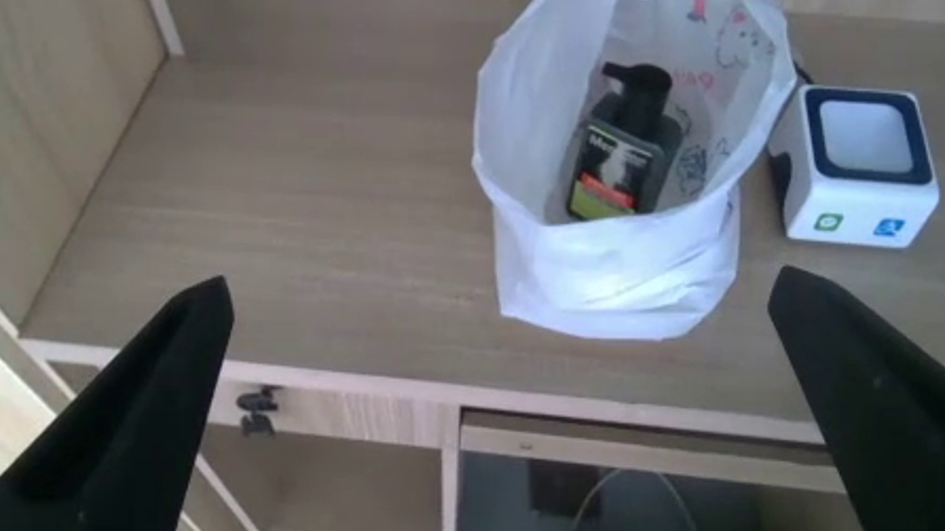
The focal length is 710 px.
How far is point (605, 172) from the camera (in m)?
0.502
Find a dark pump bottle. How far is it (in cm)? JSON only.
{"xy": [614, 144], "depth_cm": 48.1}
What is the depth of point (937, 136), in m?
0.618
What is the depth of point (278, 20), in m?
0.707
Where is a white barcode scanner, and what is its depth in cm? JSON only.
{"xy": [861, 166], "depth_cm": 51.4}
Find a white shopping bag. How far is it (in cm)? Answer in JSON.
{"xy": [614, 250], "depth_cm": 42.1}
